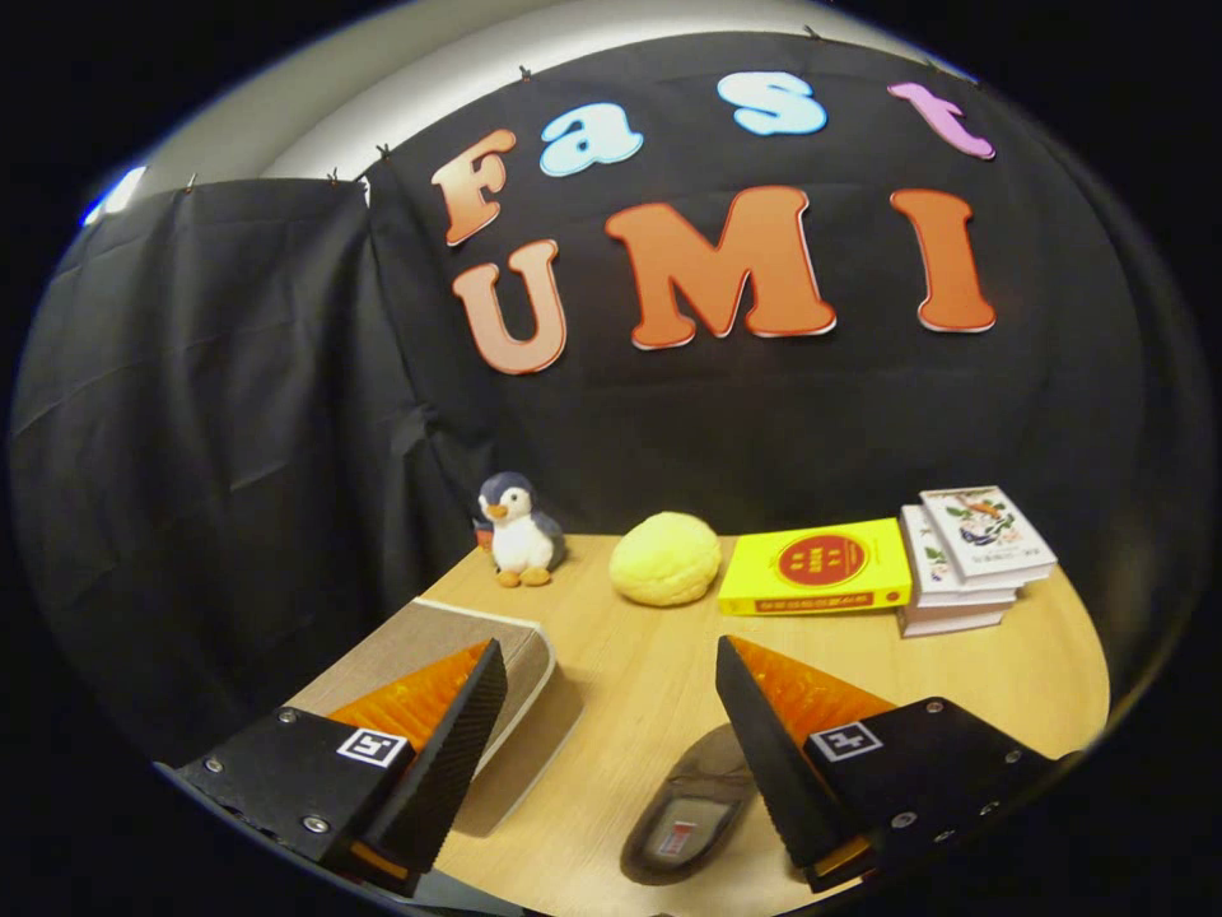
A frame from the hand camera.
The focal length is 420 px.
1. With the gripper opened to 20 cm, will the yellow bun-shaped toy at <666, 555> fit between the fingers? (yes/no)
Yes.
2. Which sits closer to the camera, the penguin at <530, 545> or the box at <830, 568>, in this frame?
The box.
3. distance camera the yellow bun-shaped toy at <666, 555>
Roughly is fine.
Looks like 59 cm.
